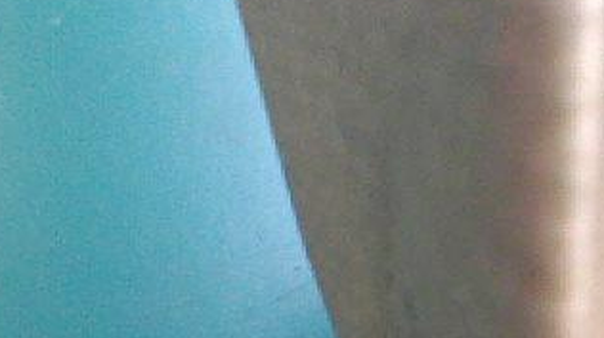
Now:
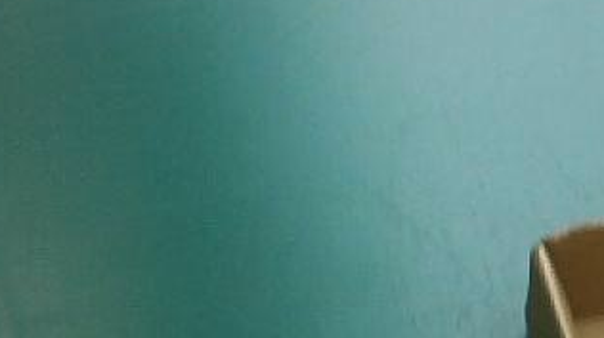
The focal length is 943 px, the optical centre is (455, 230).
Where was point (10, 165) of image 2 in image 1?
out of view
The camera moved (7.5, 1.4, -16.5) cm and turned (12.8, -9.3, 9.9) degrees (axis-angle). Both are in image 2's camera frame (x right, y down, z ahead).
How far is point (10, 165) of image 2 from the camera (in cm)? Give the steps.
Same point in image 1: out of view, so can't triangulate
Depth: about 55.9 cm
